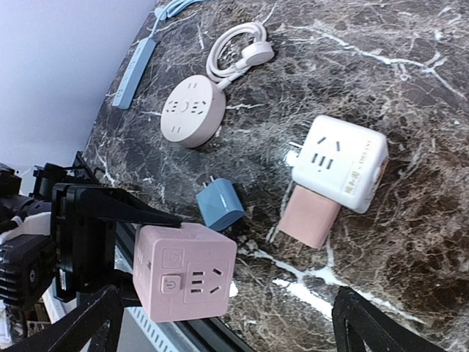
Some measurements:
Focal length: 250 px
Q1. To guard the white cube socket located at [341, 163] against a sideways collision with the pink adapter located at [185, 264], on which side of the white cube socket should a bumper go, right or left?
a. left
b. right
A1. a

Q2. A vertical line starts at the photo's centre and slides sideways. To reach a side edge without ever crossing the white cube socket, which way should it slide, left or right?
a. left
b. right
A2. a

